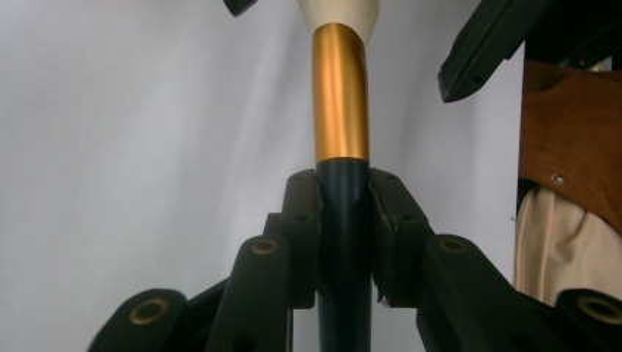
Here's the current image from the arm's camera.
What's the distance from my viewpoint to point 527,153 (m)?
0.271
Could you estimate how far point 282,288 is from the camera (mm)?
56
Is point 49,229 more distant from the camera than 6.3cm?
Yep
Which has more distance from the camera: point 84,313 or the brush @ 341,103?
point 84,313
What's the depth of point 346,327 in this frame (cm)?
8.2
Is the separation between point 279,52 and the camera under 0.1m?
Nope
